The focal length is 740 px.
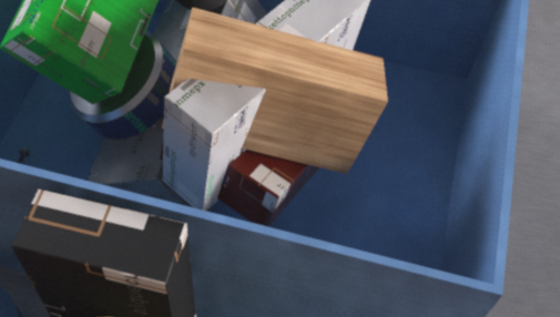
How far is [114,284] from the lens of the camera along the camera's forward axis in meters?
0.42

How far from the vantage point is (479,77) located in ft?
2.09

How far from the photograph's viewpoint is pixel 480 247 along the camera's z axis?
1.533ft

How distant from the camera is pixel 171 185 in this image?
0.52 m

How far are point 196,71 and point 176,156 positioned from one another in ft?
0.22

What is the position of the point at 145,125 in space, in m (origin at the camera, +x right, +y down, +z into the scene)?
(-0.101, -0.025, 0.549)

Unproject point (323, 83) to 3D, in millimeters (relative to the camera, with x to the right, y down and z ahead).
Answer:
(26, -45, 448)

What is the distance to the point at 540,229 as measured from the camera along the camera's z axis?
627 mm

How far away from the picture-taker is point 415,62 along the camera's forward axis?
70.6cm

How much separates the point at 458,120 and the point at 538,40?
138 millimetres

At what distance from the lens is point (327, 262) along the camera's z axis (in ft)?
1.40

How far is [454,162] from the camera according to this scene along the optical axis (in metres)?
0.66
